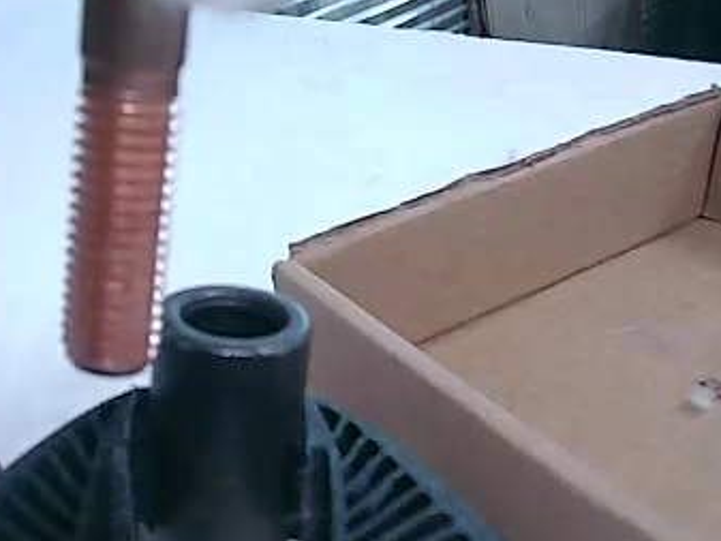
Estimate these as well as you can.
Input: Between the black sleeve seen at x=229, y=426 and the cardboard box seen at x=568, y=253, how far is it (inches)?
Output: Approx. 7.1 in
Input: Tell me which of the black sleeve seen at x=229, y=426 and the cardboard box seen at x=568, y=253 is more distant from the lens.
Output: The cardboard box
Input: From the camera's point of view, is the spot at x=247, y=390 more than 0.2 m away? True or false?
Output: False
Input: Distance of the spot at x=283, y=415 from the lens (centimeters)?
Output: Approx. 11.6 cm
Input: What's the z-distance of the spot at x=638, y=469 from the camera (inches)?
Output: Approx. 8.8 in
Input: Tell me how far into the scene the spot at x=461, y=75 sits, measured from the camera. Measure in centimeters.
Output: Approx. 47.6 cm
